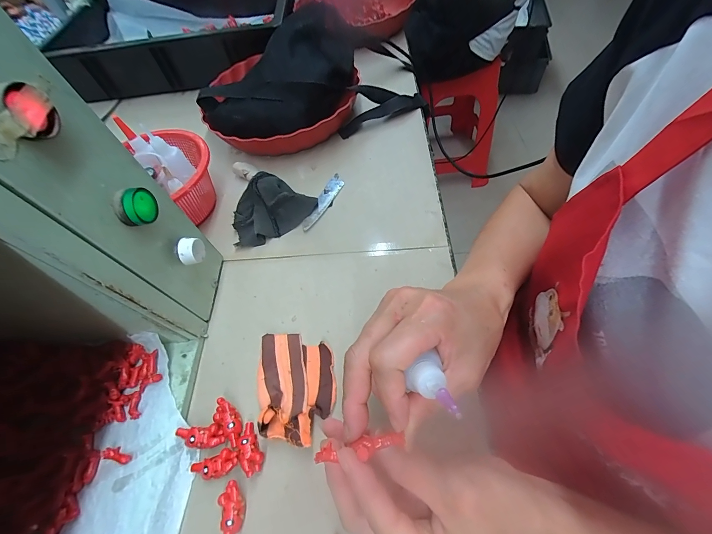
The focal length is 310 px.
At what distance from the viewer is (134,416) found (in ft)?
0.914

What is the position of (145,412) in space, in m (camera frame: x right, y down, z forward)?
(-0.189, 0.131, 0.283)

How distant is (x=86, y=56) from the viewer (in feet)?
1.758

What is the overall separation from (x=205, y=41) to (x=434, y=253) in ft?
1.713

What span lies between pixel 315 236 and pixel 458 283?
0.199 meters

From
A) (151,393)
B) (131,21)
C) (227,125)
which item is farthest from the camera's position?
(131,21)

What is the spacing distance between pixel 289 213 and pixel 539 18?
5.217 ft

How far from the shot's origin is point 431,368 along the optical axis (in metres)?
0.166

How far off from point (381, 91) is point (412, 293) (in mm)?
404

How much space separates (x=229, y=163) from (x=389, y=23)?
401 mm

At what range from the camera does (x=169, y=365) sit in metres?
0.305

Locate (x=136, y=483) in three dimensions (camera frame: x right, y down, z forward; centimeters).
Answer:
(-18.1, 17.8, 25.9)

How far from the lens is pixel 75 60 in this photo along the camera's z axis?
54.0 cm

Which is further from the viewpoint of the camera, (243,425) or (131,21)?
(131,21)

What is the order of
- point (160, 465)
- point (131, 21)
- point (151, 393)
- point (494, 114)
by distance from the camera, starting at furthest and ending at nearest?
point (494, 114) → point (131, 21) → point (151, 393) → point (160, 465)

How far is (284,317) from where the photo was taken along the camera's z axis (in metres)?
0.339

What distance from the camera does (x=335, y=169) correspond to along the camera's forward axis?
0.455m

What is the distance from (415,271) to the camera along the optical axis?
353mm

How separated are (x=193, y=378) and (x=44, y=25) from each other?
3.369 feet

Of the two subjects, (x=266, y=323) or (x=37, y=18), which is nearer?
(x=266, y=323)

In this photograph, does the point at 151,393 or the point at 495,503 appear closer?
the point at 495,503

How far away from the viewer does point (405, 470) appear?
18.0 centimetres

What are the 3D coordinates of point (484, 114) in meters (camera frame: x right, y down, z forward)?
(0.438, -0.520, 1.070)
